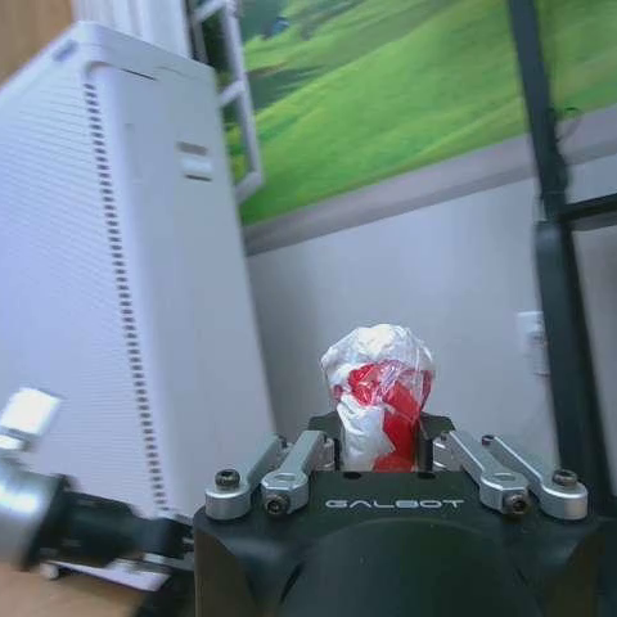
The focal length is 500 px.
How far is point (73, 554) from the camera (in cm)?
35.3
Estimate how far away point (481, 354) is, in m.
1.055
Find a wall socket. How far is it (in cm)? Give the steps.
Pixel: (526, 324)
Opposite edges: (529, 311), (536, 375)
Size in pixels = √((536 - 529)² + (375 - 311)²) = 64 px
Actual size ≈ 12.5 cm
Distance from the camera = focal length · actual size / size in pixels = 500 · 12.5 / 64 = 97.7 cm
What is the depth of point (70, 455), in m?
1.019
